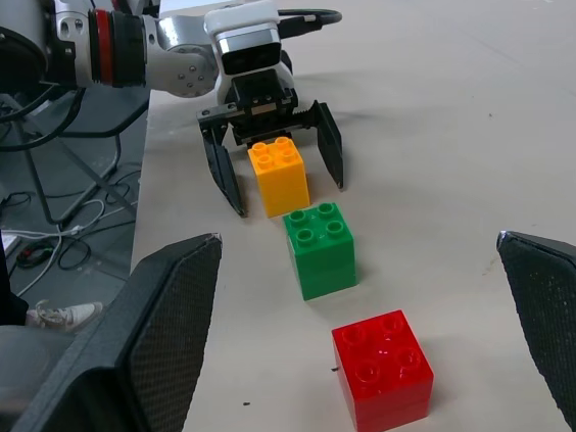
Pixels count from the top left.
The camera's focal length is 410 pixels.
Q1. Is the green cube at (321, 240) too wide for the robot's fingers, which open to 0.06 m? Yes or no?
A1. no

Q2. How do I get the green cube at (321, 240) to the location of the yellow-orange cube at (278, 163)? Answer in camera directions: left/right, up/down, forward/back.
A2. left 0.027 m, up 0.043 m, forward 0.052 m

